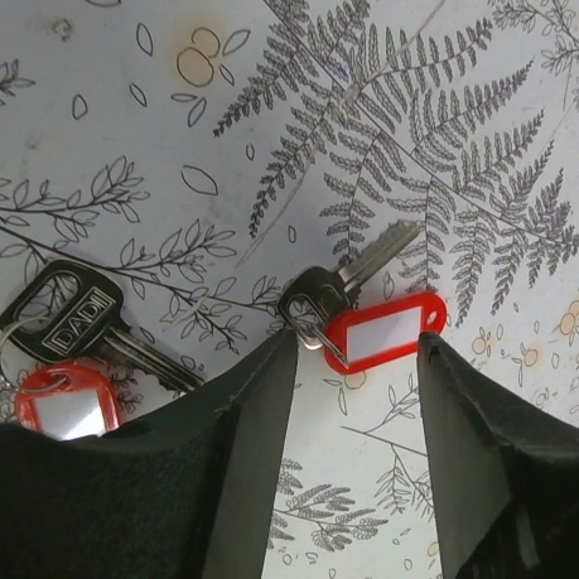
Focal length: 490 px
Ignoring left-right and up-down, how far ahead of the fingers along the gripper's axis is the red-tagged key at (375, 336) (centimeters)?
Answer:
0.9 centimeters
